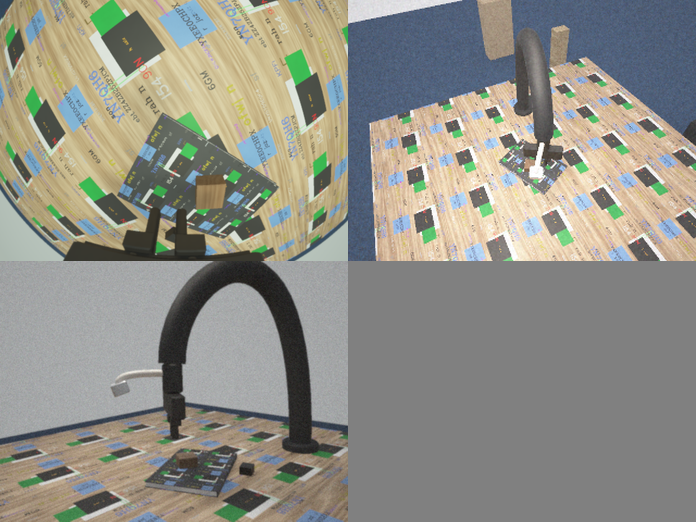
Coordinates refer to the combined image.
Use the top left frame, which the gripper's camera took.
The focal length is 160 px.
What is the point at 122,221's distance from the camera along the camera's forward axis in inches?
9.80

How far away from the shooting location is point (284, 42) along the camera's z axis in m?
0.148

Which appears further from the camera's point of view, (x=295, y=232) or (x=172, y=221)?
(x=295, y=232)

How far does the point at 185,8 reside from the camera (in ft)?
0.483

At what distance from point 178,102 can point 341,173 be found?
408 mm

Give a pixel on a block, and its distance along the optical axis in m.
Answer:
(209, 191), 0.175 m

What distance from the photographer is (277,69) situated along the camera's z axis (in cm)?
16.0

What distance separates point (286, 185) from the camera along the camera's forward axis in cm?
21.0

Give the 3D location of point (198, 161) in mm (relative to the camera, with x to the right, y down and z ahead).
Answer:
(31, 39, 191)

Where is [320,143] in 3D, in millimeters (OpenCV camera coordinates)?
(254, 20, 184)

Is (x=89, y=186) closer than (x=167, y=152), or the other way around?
(x=167, y=152)

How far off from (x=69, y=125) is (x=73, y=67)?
8.5cm

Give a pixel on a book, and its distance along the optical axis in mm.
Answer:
[176,175], 198 mm

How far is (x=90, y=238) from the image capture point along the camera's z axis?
0.285 metres

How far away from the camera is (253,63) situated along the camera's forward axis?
16.2cm

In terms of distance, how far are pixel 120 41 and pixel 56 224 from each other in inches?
18.41

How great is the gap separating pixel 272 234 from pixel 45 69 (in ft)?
1.829

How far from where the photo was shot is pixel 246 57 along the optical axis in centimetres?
16.0
